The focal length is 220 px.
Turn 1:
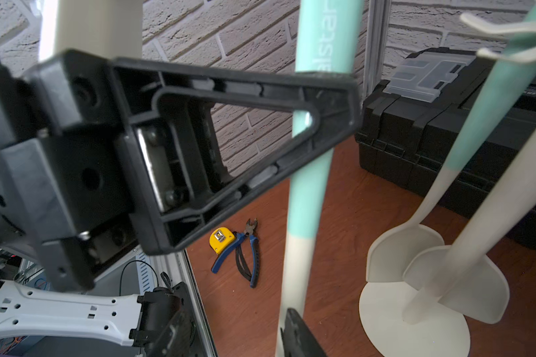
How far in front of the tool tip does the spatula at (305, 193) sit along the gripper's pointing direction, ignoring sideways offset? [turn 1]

1.0 centimetres.

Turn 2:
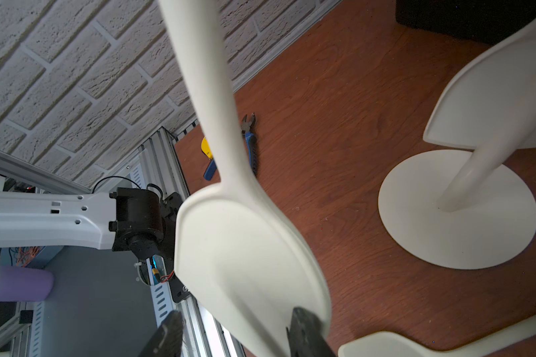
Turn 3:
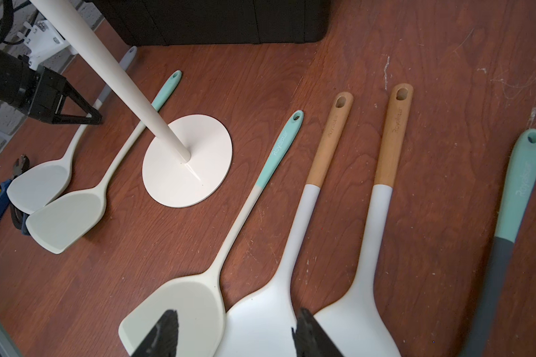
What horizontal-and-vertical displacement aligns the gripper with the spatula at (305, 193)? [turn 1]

2.4 centimetres right, 5.3 centimetres up.

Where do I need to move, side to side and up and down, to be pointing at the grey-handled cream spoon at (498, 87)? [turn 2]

17.2 centimetres right, 8.2 centimetres up.

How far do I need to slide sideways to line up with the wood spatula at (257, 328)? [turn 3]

1.9 centimetres right.

